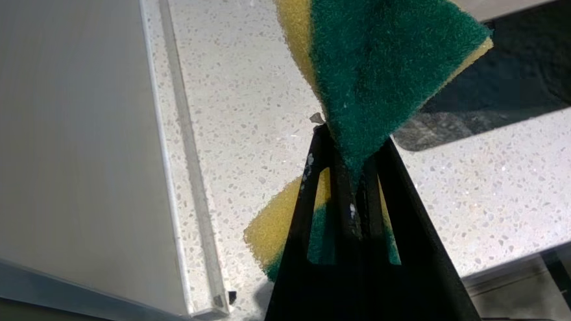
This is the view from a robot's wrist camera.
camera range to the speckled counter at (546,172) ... 31 cm
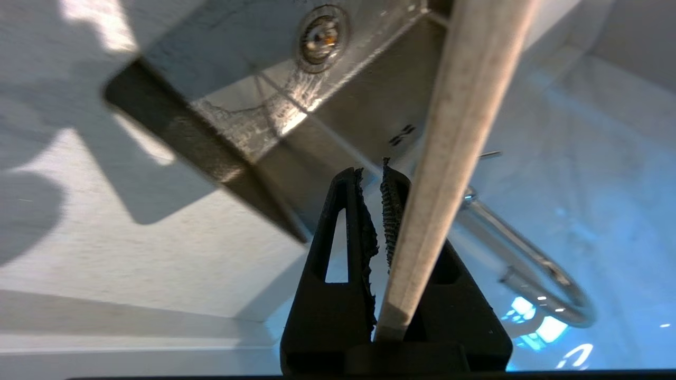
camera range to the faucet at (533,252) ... 51 cm
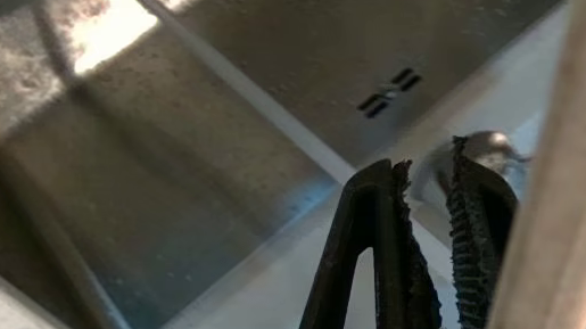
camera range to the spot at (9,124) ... 53 cm
